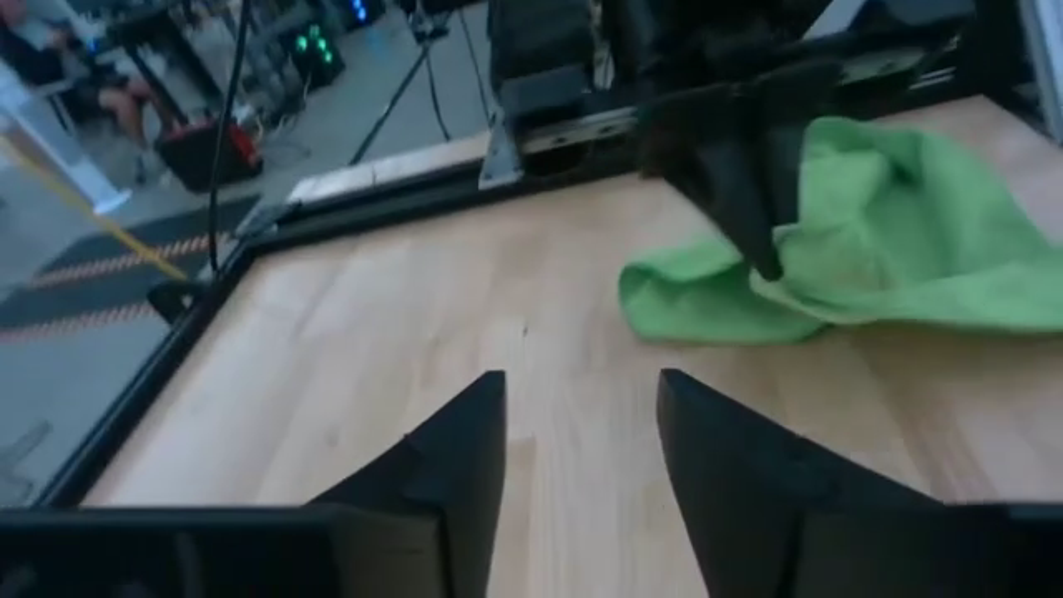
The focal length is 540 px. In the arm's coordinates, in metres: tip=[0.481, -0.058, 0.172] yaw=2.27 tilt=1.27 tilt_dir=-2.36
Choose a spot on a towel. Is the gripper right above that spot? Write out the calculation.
Towel: pixel (864, 235)
Spot straight below the gripper: below the picture
Offset right in the picture: about 0.163 m
Offset up in the picture: about 0.211 m
Picture right, in the arm's axes = (cos(yaw), sin(yaw)) = (cos(2.27), sin(2.27)) = (-0.644, 0.765)
Picture up, in the arm's axes = (-sin(yaw), cos(yaw)) = (-0.765, -0.644)
Move = offset right * picture right + offset up * picture up = 0.163 * (-0.644, 0.765) + 0.211 * (-0.765, -0.644) = (-0.266, -0.011) m
Goal = tip + move = (0.481, -0.058) + (-0.266, -0.011) = (0.215, -0.069) m
Distance to move = sqrt((-0.266)^2 + (-0.011)^2) = 0.266 m
Lined up (within 0.02 m)? 0.266 >= 0.02, so no
